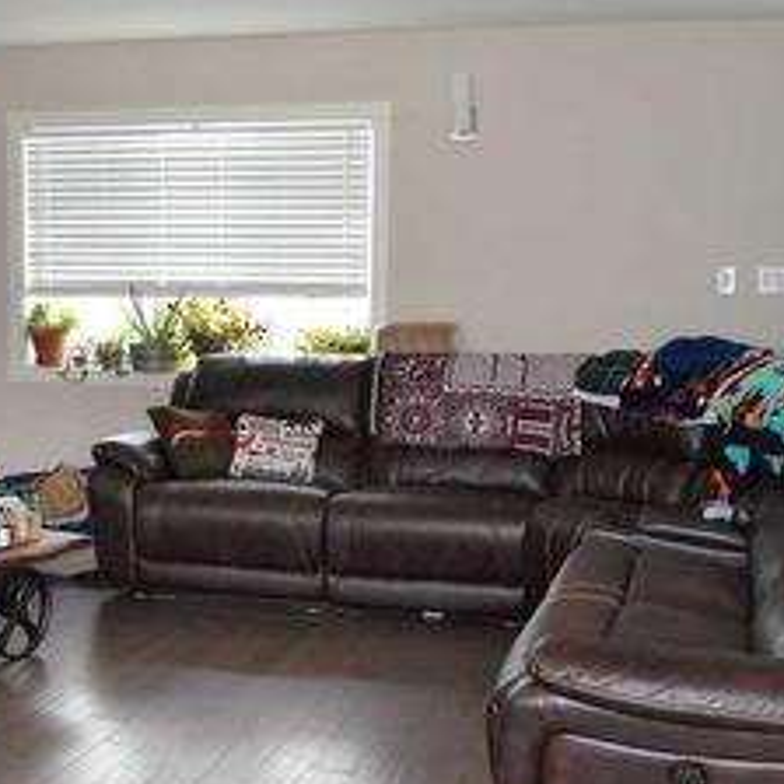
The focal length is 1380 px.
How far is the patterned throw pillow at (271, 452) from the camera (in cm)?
564.5
